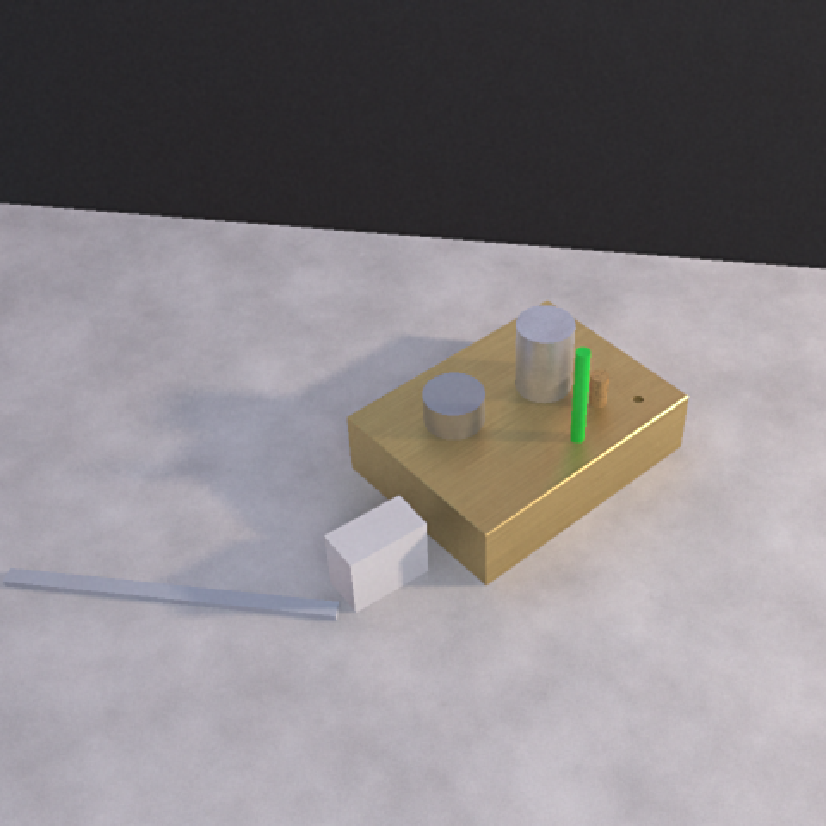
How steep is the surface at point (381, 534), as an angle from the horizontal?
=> 0°
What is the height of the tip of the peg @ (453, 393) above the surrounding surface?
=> 1.9 cm
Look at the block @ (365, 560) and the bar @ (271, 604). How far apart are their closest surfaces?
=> 0.5 cm
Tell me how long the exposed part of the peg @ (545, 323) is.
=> 4.6 cm
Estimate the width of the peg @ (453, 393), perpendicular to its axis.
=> 3.6 cm
